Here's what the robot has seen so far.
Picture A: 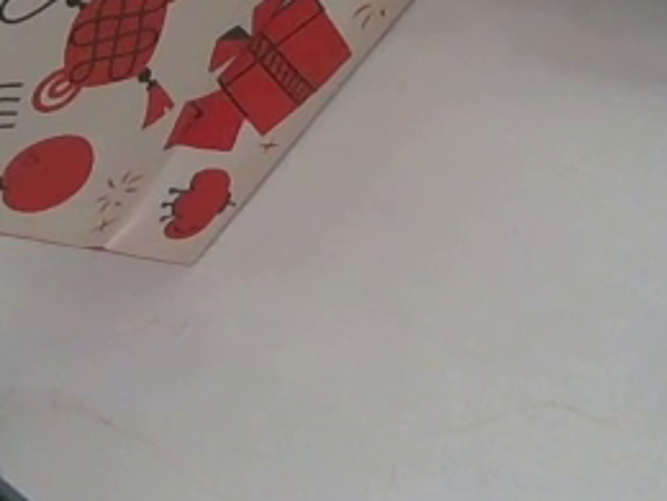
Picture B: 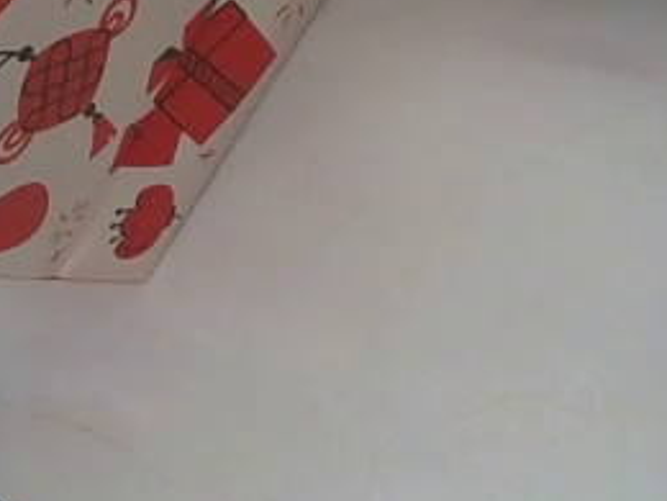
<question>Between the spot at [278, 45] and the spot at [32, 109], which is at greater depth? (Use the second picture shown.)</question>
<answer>the spot at [278, 45]</answer>
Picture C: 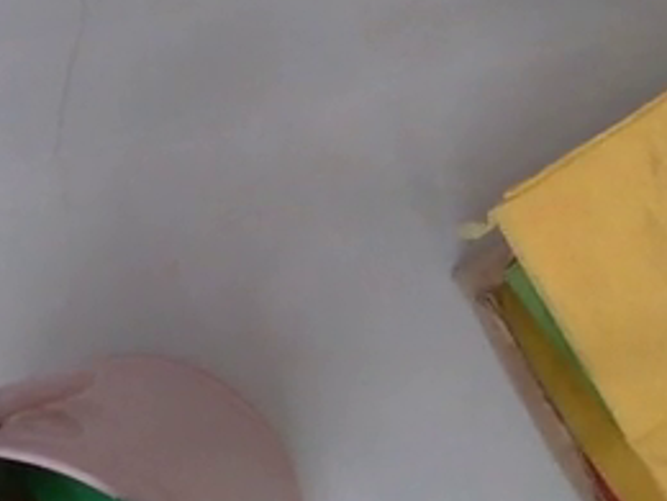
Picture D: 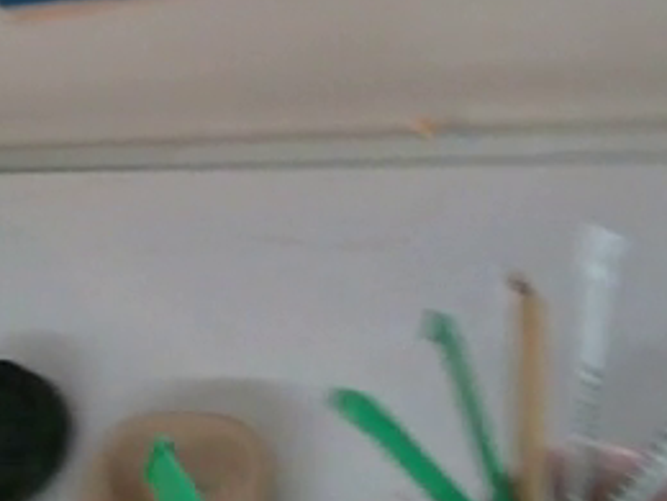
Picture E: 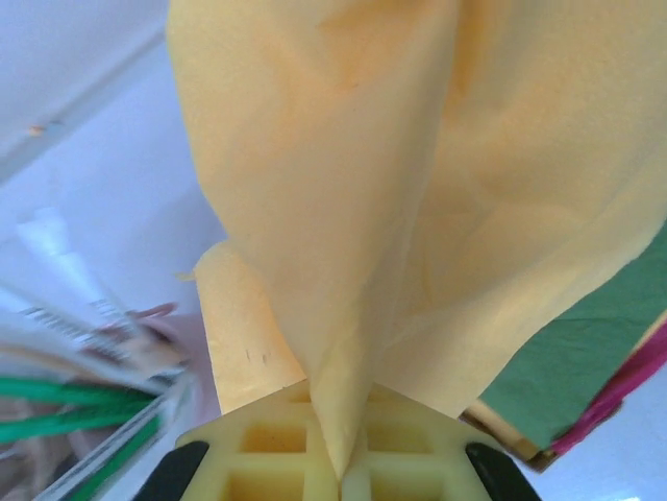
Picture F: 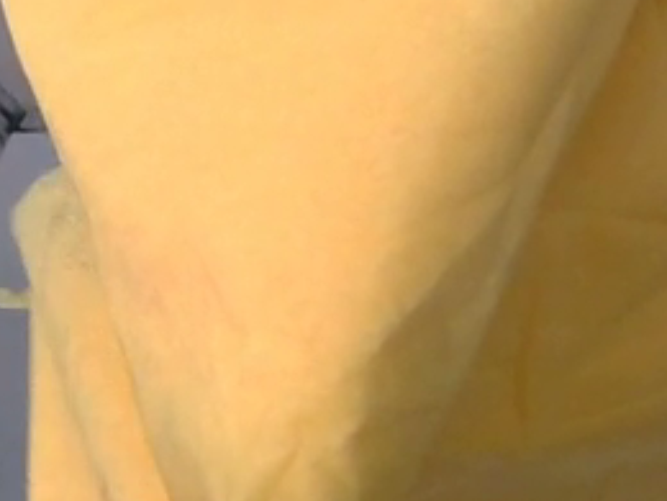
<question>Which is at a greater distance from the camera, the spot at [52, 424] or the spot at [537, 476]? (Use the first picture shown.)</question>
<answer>the spot at [52, 424]</answer>
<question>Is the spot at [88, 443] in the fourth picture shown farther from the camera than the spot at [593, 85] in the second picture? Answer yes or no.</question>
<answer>yes</answer>
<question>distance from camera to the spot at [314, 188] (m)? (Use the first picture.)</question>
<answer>about 0.40m</answer>
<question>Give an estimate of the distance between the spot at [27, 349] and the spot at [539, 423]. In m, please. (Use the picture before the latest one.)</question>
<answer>about 0.28m</answer>
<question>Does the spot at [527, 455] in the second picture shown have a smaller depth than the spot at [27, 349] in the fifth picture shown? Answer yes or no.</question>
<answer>no</answer>
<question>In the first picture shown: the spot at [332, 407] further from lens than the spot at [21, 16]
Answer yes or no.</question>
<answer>yes</answer>
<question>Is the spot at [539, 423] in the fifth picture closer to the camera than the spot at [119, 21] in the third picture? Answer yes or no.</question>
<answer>yes</answer>
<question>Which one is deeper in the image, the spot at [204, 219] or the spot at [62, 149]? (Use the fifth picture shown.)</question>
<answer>the spot at [62, 149]</answer>
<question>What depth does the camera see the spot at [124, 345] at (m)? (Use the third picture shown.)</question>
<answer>about 0.28m</answer>
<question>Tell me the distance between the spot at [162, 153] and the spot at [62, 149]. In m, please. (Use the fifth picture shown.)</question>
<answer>about 0.13m</answer>
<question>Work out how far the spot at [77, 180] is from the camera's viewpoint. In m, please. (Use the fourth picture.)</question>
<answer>about 0.75m</answer>
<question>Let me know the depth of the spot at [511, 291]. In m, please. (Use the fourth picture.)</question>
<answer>about 0.61m</answer>
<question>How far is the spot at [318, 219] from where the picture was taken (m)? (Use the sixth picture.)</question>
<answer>about 0.07m</answer>
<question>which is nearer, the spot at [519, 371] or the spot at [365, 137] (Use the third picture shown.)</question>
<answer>the spot at [519, 371]</answer>
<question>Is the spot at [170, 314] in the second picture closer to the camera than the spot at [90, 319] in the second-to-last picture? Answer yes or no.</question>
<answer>no</answer>
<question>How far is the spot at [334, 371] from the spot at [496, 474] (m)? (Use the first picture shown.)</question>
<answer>about 0.07m</answer>
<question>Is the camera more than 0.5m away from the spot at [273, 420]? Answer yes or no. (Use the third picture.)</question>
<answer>no</answer>
